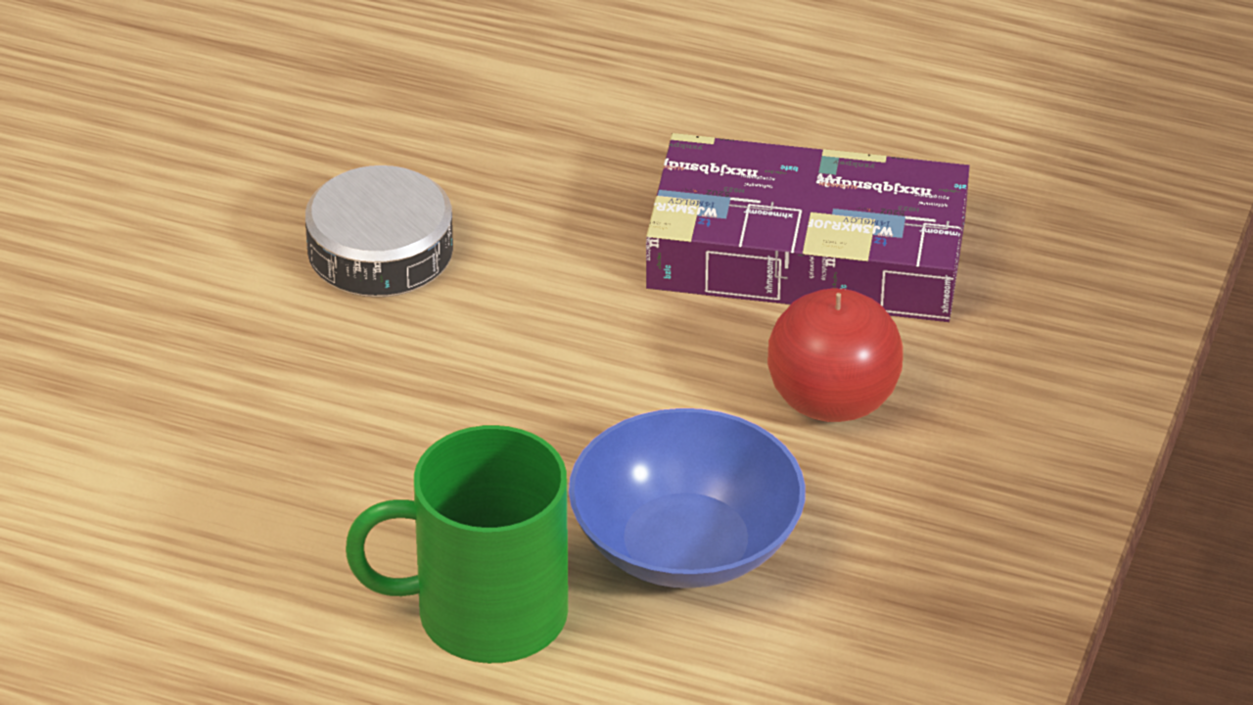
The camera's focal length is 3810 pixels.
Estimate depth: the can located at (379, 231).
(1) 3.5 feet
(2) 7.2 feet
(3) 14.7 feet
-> 2
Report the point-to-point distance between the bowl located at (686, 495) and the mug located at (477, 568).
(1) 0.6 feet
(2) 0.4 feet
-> 1
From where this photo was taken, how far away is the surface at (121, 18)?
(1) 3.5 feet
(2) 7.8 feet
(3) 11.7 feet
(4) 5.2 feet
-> 2
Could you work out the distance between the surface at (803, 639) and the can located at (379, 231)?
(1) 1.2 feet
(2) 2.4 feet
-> 1
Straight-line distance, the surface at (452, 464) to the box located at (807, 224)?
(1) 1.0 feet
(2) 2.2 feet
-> 1
